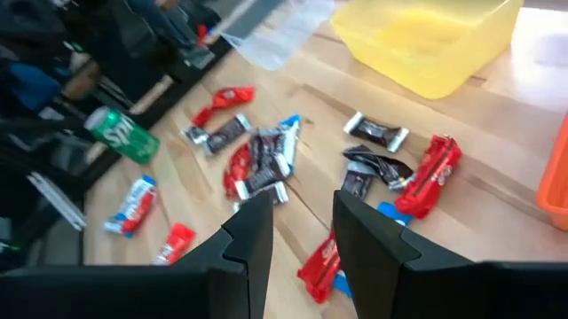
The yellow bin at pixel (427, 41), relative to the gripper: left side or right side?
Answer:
right
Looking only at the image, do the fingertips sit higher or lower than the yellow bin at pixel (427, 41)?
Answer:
lower
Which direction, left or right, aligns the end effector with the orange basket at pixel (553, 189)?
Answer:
right
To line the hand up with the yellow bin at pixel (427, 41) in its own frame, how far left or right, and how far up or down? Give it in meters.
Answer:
right 0.172 m / up 0.067 m
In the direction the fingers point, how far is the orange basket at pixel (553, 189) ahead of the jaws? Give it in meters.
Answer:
approx. 0.072 m
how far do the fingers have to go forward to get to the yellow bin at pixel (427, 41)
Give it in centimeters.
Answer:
approx. 29.6 cm
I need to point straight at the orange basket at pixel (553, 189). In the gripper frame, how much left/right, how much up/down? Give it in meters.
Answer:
right 0.166 m / down 0.029 m
